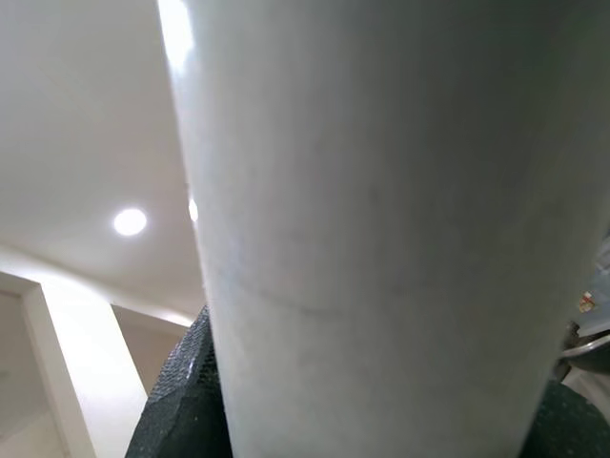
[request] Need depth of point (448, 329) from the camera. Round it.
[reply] 2 inches
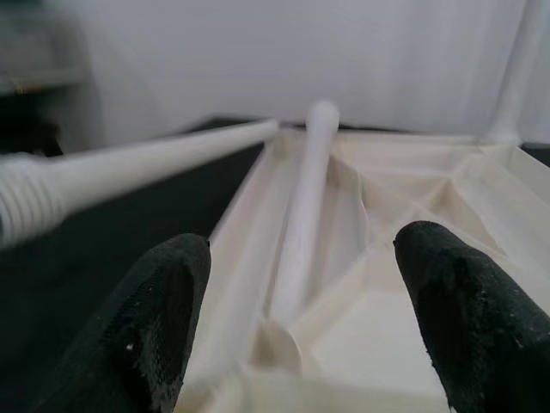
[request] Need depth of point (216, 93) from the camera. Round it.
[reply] 32 inches
